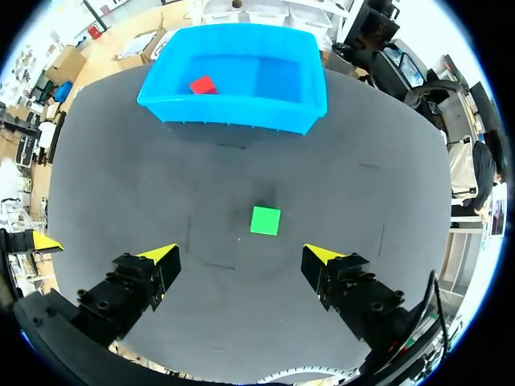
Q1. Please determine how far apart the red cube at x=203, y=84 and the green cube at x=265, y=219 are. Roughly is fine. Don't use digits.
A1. twenty centimetres

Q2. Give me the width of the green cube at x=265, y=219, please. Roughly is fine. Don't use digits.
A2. three centimetres

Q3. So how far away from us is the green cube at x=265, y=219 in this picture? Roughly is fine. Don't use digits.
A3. eighteen centimetres

